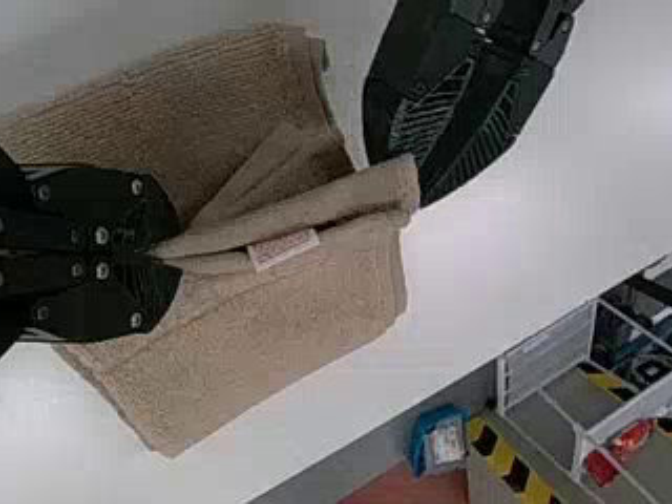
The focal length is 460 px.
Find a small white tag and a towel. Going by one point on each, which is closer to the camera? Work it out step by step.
Small white tag: at (269, 253), depth ≈ 17.7 cm
Towel: at (261, 179), depth ≈ 21.1 cm
Comparison: 17.7 < 21.1
Closer to the camera: small white tag
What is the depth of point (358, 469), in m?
1.923
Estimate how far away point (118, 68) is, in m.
0.207
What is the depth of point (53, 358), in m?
0.255
